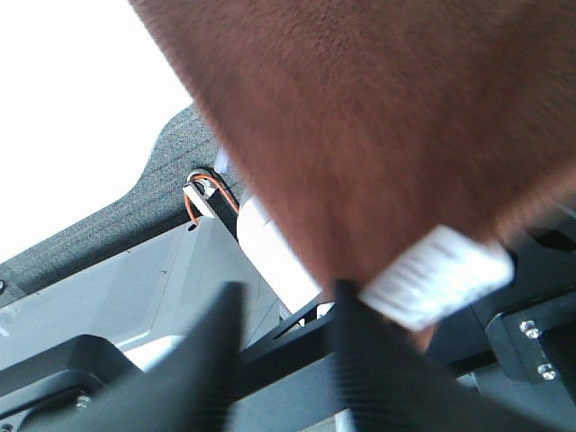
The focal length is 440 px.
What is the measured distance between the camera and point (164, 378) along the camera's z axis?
7.3 cm

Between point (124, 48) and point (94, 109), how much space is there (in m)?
0.036

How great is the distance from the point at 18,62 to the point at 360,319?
0.199 meters

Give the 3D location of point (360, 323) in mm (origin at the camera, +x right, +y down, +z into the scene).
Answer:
(15, 26, 93)

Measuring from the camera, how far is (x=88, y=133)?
22.5cm

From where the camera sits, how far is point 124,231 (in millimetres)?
1212

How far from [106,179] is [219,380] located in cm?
18.8

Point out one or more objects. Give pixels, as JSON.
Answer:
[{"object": "white tag", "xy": [432, 275]}]

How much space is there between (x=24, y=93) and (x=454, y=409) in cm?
22.6

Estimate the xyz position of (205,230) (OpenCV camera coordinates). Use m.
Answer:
(-0.192, 0.082, 1.055)

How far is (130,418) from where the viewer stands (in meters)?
0.061

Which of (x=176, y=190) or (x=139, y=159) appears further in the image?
(x=176, y=190)

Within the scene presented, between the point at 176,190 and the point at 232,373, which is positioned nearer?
the point at 232,373

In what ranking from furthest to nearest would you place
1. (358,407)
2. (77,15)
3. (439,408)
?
1. (77,15)
2. (358,407)
3. (439,408)

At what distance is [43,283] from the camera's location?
131.7cm

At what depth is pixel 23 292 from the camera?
4.381 ft

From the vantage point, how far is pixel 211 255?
1.003 meters

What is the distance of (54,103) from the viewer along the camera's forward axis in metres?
0.217
